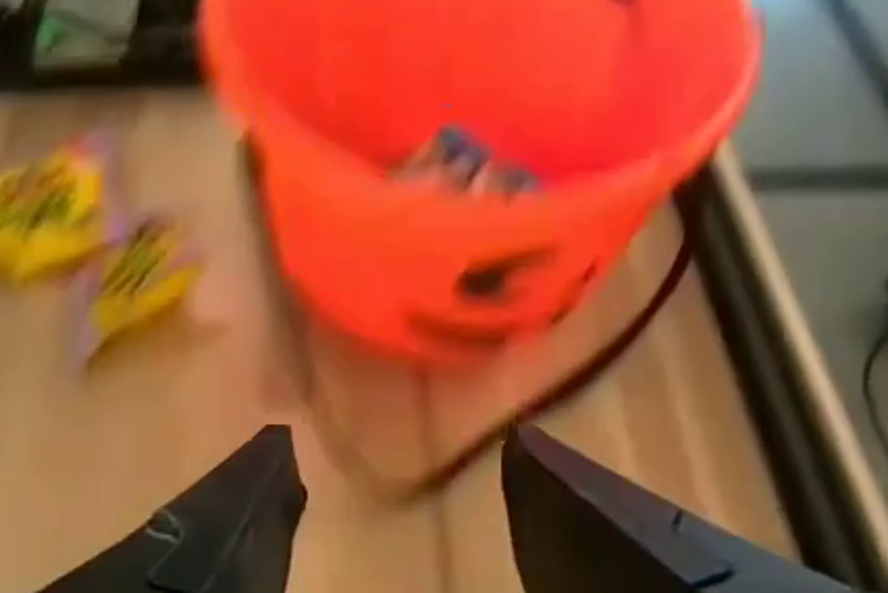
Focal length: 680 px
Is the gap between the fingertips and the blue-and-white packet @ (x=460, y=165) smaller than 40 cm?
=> yes
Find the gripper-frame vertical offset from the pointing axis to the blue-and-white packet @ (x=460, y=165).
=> up 2.5 cm
